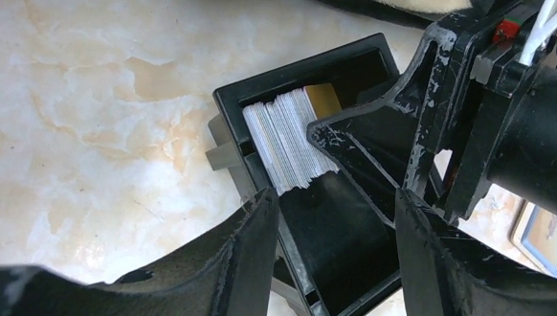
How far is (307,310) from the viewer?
9.36 inches

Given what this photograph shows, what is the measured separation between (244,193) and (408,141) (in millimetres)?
119

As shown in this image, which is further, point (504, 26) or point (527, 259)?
point (527, 259)

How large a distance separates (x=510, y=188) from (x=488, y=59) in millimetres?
63

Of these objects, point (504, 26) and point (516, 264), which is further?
point (504, 26)

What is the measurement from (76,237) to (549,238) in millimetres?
434

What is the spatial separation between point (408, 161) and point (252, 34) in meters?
0.174

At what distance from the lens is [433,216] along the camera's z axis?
0.362ft

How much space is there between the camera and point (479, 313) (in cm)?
5.7

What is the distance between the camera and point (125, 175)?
274 mm

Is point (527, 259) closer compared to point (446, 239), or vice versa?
point (446, 239)

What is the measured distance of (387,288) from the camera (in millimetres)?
293

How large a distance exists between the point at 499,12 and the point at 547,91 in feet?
0.119

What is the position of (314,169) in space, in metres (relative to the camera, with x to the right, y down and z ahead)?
(0.022, 0.006, 0.247)

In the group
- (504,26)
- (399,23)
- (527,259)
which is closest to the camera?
(504,26)

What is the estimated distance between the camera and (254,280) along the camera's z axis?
11.0 centimetres

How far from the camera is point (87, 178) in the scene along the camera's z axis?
26.7 cm

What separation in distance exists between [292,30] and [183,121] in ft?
0.366

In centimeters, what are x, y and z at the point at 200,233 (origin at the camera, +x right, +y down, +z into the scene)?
(-5.1, 5.0, 28.8)

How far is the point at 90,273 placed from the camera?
264 mm

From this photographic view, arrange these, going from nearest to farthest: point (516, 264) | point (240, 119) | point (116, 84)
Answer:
point (516, 264)
point (240, 119)
point (116, 84)

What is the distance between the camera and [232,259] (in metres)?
0.088

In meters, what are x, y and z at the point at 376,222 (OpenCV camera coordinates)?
(0.081, 0.053, 0.337)
